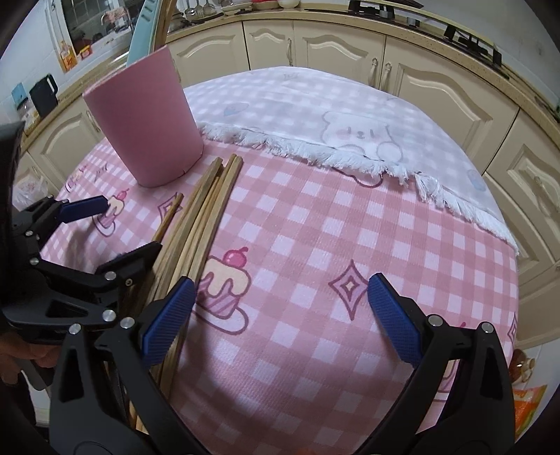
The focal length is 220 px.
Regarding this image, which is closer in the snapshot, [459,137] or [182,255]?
[182,255]

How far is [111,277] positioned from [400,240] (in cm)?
18.0

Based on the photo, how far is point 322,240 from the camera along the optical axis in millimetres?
135

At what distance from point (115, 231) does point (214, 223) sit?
4.13 inches

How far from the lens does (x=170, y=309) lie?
0.261 feet

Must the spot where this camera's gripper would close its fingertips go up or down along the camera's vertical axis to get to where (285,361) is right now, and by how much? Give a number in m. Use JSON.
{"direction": "down", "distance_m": 0.042}

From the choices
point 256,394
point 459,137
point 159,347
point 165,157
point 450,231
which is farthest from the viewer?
point 459,137

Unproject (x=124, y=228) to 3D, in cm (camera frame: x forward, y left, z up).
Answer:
(15.5, 14.1, -1.1)

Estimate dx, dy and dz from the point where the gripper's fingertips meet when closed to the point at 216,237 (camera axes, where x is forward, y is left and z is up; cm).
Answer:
(1.4, 4.6, 2.2)

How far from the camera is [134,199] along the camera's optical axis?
6.75 inches

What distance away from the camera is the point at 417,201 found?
5.70 inches

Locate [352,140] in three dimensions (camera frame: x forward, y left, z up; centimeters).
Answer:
(18.3, -6.5, 6.8)

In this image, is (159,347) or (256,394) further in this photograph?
(256,394)

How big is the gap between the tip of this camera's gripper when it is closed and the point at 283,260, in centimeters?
0.9

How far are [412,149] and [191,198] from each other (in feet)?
0.665

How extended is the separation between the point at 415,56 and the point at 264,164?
57.1 cm

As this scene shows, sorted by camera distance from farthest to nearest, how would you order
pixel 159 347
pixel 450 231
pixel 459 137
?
pixel 459 137 → pixel 450 231 → pixel 159 347

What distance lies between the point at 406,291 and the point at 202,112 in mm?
283

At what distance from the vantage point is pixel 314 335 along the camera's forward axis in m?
0.104

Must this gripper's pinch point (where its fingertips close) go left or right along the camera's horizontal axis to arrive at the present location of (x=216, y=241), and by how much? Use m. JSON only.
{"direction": "left", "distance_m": 0.046}

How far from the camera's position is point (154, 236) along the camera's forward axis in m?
0.145

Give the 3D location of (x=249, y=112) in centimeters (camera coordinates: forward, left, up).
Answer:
(22.5, 3.8, 11.7)

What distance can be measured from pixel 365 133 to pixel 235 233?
150 millimetres

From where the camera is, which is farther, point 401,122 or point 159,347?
point 401,122

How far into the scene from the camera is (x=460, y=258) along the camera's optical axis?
0.115 m

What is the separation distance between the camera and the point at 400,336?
0.234ft

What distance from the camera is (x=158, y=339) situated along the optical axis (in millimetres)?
65
